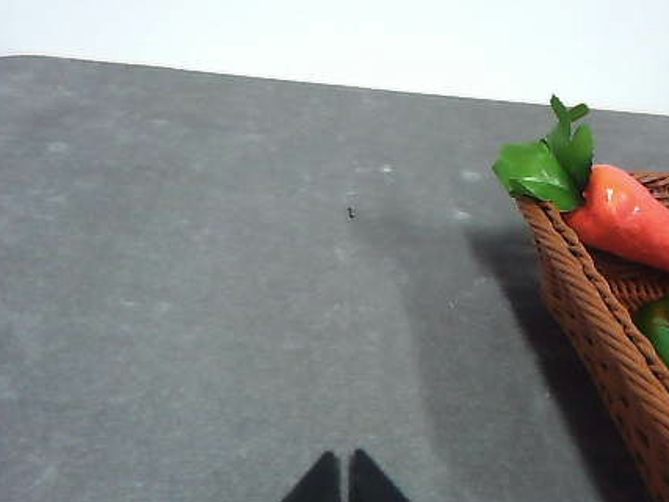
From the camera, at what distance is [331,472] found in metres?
0.111

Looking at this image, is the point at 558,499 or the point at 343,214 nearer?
the point at 558,499

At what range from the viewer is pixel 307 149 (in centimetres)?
57.4

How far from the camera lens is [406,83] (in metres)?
0.738

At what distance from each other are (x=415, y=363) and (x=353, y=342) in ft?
0.109

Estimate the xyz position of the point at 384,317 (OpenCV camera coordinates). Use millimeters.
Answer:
(27, 36, 377)

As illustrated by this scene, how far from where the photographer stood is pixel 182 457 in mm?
279

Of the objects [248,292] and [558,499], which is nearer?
[558,499]

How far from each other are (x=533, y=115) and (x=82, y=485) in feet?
1.879

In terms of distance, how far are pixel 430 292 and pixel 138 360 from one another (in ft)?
0.541

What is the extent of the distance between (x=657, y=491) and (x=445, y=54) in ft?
1.769

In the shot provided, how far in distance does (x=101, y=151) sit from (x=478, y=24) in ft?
1.262

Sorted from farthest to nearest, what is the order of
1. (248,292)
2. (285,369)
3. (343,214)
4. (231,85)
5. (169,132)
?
(231,85) > (169,132) > (343,214) > (248,292) > (285,369)

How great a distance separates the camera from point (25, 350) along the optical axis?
32.8cm

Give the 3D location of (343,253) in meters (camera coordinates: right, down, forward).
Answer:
(0.006, 0.001, 0.434)

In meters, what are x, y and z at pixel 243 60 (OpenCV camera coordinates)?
(-0.090, -0.189, 0.726)

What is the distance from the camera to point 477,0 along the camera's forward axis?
27.41 inches

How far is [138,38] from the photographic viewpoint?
714 mm

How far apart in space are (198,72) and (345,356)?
18.50 inches

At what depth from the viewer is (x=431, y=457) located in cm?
29.0

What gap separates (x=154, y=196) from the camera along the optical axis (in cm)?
47.6

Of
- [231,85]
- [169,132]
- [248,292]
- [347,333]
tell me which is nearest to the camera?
[347,333]

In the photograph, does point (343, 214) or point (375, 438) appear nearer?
point (375, 438)
